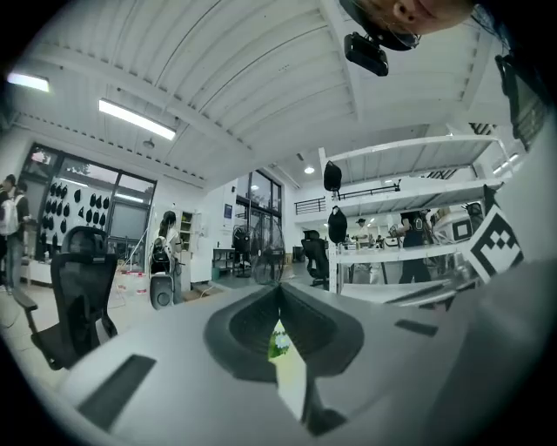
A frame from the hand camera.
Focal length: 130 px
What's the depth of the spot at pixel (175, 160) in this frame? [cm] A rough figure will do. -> approximately 233 cm
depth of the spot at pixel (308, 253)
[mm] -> approximately 2180 mm
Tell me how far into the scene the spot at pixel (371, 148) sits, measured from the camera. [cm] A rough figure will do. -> approximately 86 cm
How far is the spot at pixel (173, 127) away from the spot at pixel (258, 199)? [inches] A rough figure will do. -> approximately 179 in
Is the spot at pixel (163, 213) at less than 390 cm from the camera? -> yes
